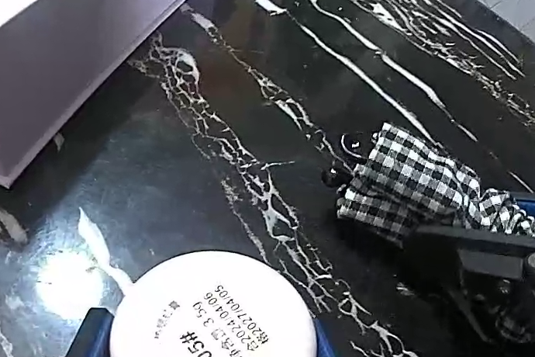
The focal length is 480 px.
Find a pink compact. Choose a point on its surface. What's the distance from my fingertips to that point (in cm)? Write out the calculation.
Where the fingertips would meet: at (206, 322), depth ≈ 13.1 cm
Pink compact: at (214, 350), depth ≈ 10.3 cm
Forward = object depth - fingertip depth = 10.3 - 13.1 = -2.8 cm
Right of the fingertips ≈ 0.2 cm
Down from the fingertips ≈ -0.1 cm
Total distance = √(forward² + right² + down²) = √((-2.8)² + 0.2² + (-0.1)²) = 2.8 cm
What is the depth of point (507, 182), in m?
0.194
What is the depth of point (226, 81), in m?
0.216
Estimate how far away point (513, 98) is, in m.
0.242
